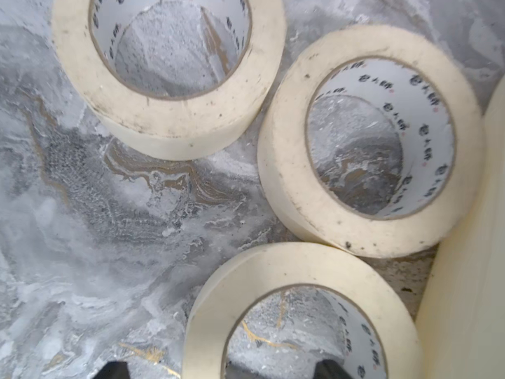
the tape roll at (377, 64) lateral side relative to the gripper	right
approach-axis distance from the jaw tips to the tape roll at (377, 64)	0.107 m
up/down move to align with the tape roll at (377, 64) (tool frame)	0.091 m up
